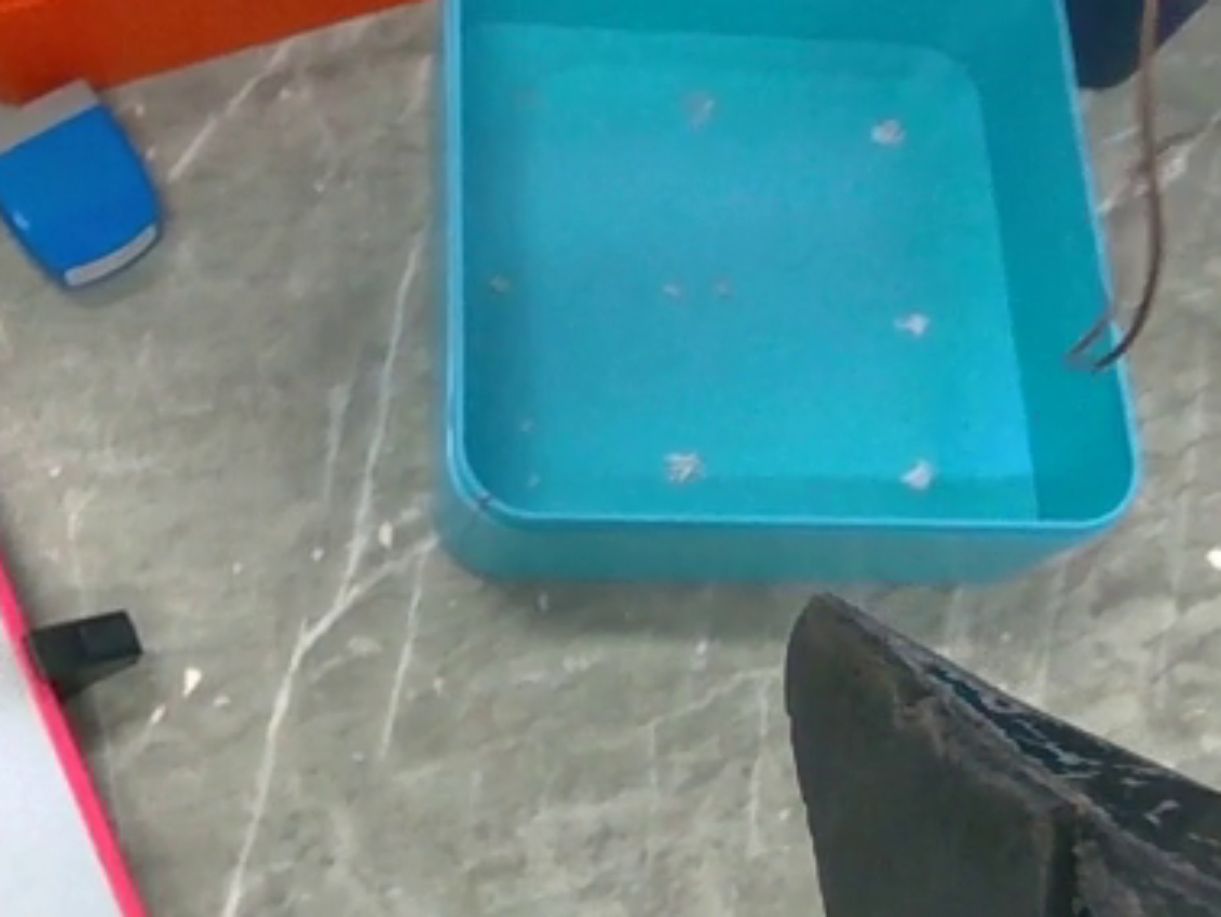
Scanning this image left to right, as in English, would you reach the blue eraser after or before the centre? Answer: before
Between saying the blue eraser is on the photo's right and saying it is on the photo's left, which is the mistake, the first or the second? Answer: the first
